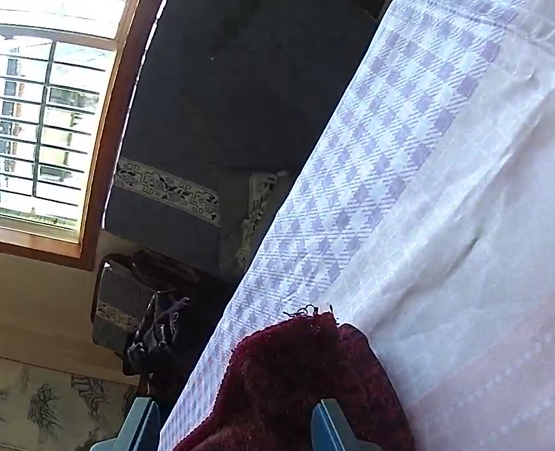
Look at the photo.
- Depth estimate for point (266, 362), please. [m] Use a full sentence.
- From where the picture was taken, point (266, 362) is about 0.170 metres away.
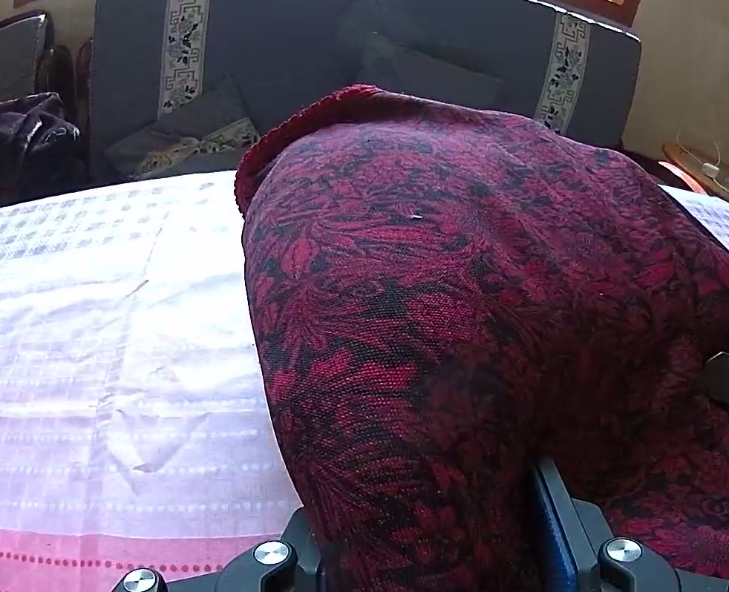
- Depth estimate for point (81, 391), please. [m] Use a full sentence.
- From where the picture was taken, point (81, 391) is about 0.232 metres away.
